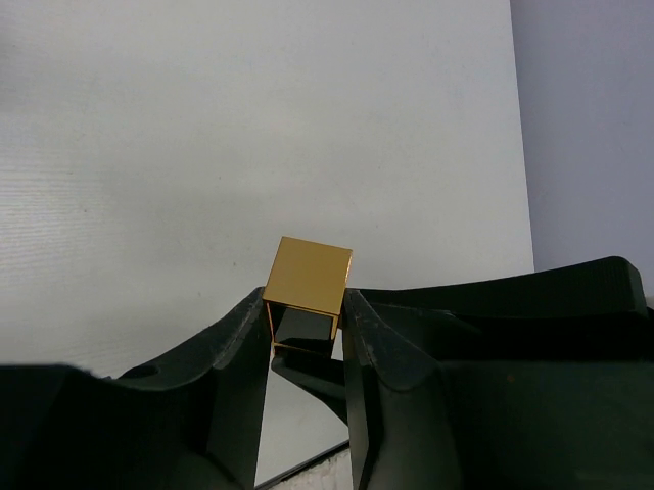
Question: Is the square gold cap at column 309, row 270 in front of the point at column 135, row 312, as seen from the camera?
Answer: yes

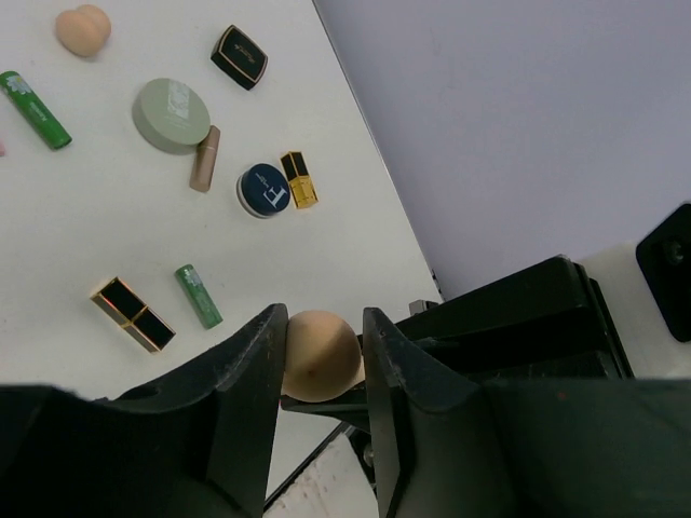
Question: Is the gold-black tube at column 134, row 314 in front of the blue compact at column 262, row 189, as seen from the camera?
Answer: yes

